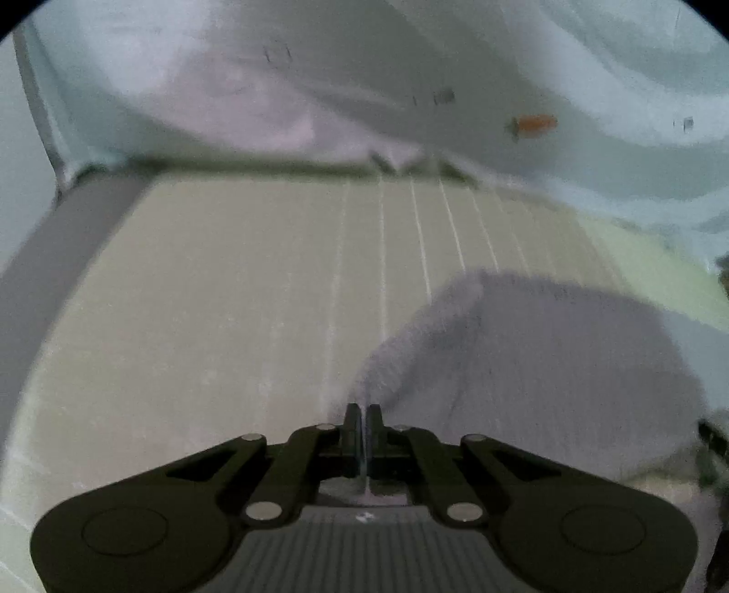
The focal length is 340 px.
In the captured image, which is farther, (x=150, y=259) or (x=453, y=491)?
(x=150, y=259)

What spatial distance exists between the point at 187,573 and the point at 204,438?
0.19 m

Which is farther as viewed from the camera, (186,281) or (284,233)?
(284,233)

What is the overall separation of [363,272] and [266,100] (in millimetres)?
229

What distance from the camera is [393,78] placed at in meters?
0.31

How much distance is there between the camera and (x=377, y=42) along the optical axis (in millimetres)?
276

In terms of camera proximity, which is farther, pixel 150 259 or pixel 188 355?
pixel 150 259

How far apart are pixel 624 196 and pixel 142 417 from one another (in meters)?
0.66

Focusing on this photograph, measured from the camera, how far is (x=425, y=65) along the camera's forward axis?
29.6cm

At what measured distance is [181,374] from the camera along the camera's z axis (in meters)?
0.23

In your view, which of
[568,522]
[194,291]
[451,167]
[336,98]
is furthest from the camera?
[451,167]

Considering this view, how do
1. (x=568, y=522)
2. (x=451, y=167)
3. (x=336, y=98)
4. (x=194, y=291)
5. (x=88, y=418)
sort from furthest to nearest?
1. (x=451, y=167)
2. (x=336, y=98)
3. (x=194, y=291)
4. (x=88, y=418)
5. (x=568, y=522)

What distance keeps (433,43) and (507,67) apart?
0.09 m

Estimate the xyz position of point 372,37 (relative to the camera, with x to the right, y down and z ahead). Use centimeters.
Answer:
(0.2, -30.5, 27.1)

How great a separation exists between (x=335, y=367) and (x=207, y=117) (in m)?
0.30

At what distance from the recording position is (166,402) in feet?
0.70

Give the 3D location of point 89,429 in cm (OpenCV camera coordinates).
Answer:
(-21.1, 8.1, 18.2)

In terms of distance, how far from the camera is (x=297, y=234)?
1.099ft

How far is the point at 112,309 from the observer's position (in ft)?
0.81

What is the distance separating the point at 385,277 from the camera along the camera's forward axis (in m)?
0.32

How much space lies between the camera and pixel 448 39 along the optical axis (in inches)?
10.45

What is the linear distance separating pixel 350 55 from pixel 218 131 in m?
0.17

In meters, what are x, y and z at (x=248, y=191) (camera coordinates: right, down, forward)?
(-0.143, -0.154, 0.364)
